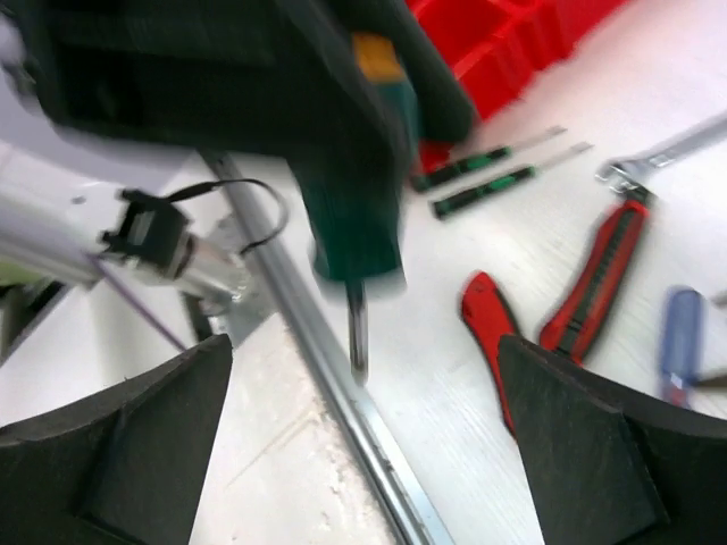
Input: Is the green-handled screwdriver @ <445, 207> right of the gripper or left of it?
Output: Right
Input: How far does the arm still need to advance before the fingertips are even with the green-handled screwdriver @ <445, 207>?
Output: 24.8 cm
